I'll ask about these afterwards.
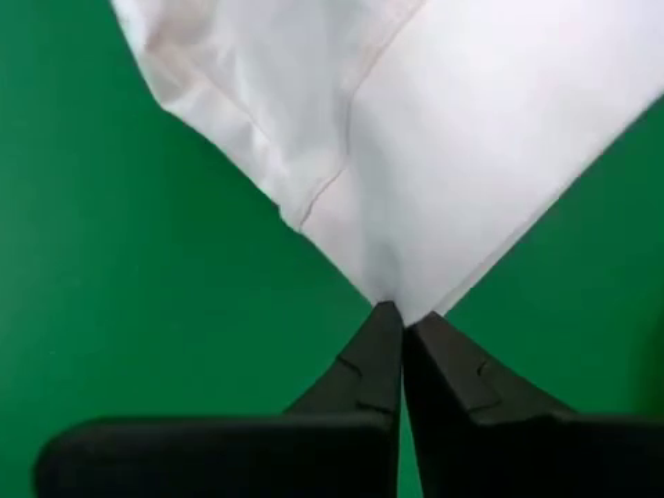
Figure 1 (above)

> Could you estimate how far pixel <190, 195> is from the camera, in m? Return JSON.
{"result_m": 0.131}
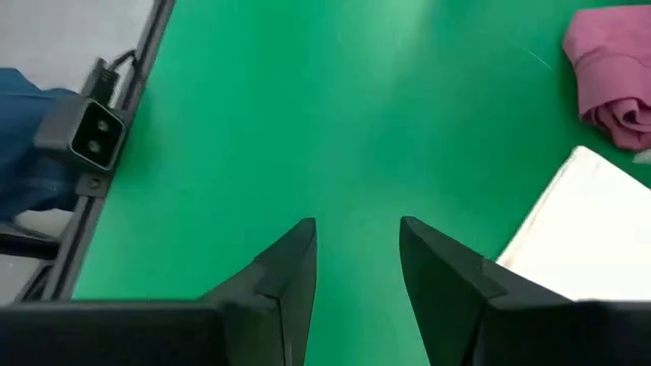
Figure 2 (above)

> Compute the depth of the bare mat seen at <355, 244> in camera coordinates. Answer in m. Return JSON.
{"result_m": 0.257}
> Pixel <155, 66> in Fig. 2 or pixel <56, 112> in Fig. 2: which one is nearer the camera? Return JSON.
{"result": "pixel <56, 112> in Fig. 2"}
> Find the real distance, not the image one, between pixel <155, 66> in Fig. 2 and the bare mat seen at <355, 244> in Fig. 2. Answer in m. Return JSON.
{"result_m": 0.246}
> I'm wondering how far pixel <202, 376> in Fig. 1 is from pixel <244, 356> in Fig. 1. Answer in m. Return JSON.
{"result_m": 0.016}
